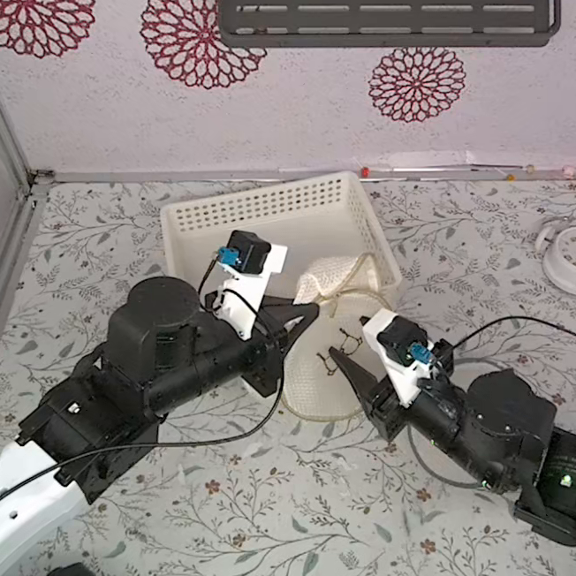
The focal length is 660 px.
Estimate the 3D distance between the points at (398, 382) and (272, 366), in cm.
11.5
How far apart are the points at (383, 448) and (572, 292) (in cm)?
41.0
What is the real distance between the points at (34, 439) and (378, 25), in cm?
71.5
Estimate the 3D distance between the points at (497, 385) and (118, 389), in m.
0.31
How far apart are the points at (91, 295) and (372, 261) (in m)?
0.54
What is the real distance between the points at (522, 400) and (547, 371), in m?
0.50
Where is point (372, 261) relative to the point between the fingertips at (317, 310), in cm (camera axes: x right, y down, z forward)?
6.2, -4.9, 5.1
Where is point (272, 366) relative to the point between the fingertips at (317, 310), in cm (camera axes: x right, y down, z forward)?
-4.2, 4.0, -9.1
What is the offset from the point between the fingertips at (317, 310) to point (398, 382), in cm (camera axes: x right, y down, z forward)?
7.2, 5.5, -8.6
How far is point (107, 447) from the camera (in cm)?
49.0
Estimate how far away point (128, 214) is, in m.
1.18
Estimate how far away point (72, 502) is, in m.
0.48
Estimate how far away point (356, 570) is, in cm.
80.9
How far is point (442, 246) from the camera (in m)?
1.13
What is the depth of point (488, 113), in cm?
119.8
